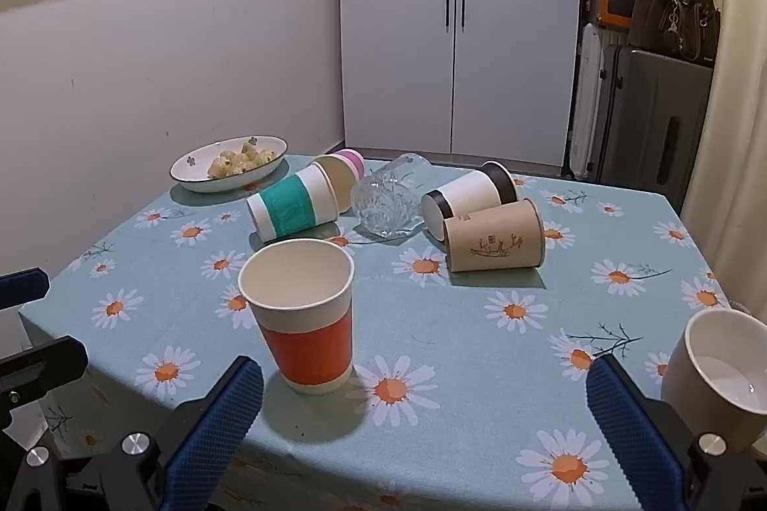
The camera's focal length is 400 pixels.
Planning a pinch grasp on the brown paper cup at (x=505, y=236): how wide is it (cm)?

Roughly 5.7 cm.

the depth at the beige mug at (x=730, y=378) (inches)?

Close to 9.3 in.

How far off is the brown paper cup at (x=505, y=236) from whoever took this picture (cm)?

Roughly 36.0 cm.

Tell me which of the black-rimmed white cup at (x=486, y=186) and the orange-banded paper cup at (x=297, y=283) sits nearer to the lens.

The orange-banded paper cup, by the look of it.

